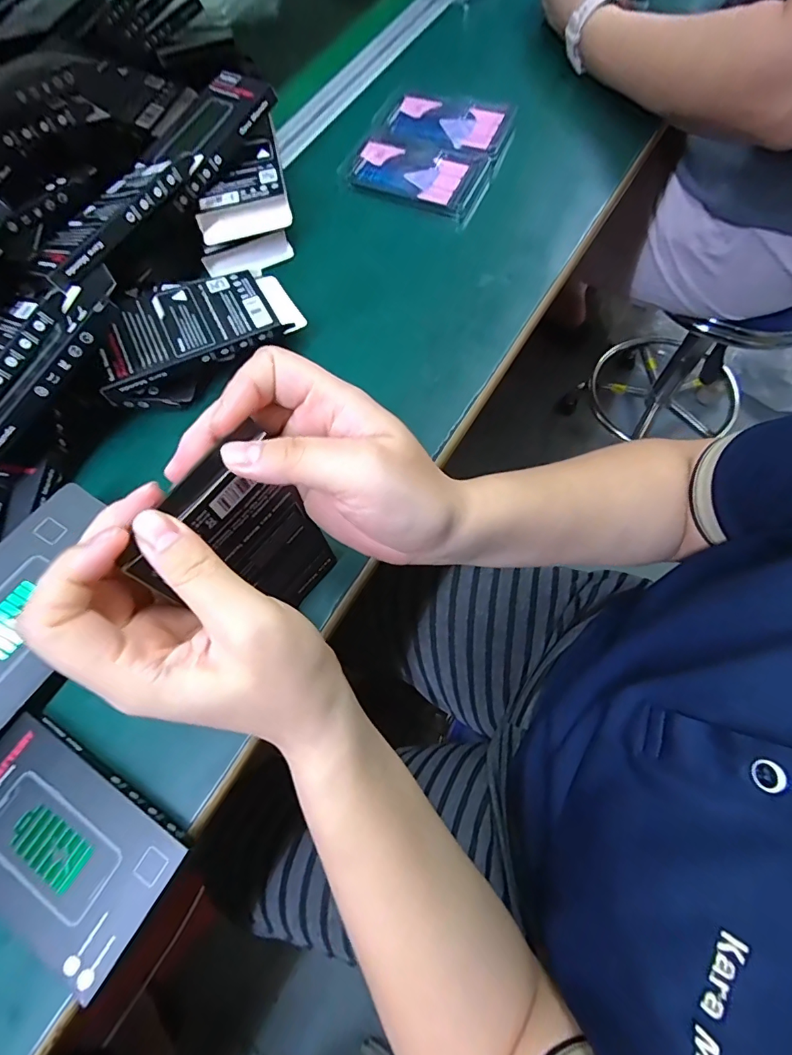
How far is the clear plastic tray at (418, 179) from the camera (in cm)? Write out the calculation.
Opposite edges: (356, 151), (484, 195)
Real size ≈ 12.8 cm
Apparent size = sqrt((484 - 356)^2 + (195 - 151)^2) = 135 px
Focal length ≈ 470 px
Distance from the camera = focal length * real size / apparent size = 470 * 12.8 / 135 = 44.6 cm
